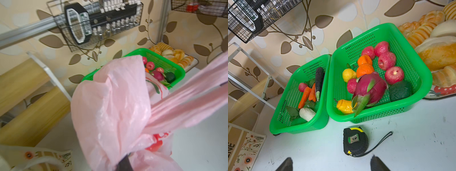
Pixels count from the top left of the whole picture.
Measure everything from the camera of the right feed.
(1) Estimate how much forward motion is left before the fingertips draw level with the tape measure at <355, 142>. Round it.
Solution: The forward offset of the tape measure at <355, 142> from the gripper's fingertips along the approach axis is 16 cm.
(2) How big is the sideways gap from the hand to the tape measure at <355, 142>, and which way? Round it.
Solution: The side offset from the fingertips to the tape measure at <355, 142> works out to 7 cm right.
